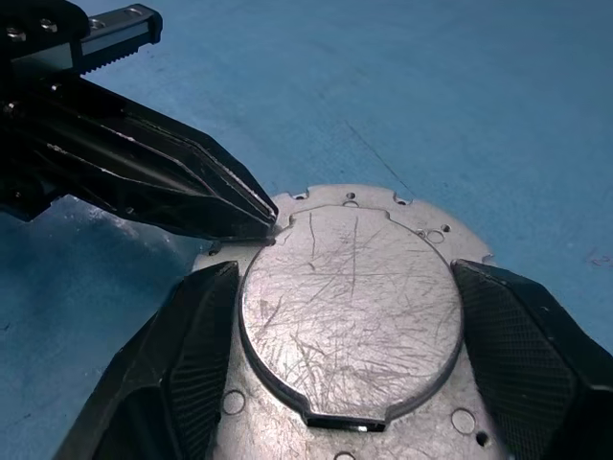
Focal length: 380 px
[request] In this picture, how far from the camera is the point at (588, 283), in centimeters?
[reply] 15.6 centimeters
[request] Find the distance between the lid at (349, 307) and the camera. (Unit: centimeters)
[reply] 9.3 centimeters
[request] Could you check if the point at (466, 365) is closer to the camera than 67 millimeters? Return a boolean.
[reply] False
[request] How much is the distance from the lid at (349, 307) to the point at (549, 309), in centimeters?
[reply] 4.2 centimeters
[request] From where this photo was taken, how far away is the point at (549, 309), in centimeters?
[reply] 7.2 centimeters
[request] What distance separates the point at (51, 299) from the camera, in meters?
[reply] 0.142 meters
